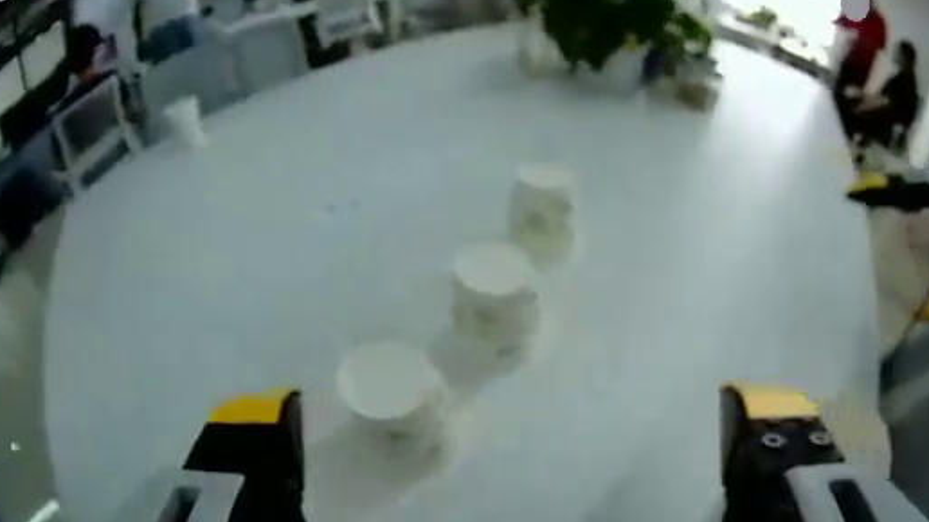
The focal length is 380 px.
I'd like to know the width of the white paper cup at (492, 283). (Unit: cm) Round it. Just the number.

5

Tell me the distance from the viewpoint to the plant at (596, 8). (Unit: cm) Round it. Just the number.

57

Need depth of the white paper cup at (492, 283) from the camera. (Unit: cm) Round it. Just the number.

23

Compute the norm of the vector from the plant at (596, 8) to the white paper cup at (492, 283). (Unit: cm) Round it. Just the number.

56

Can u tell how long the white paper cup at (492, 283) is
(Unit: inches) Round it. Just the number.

3

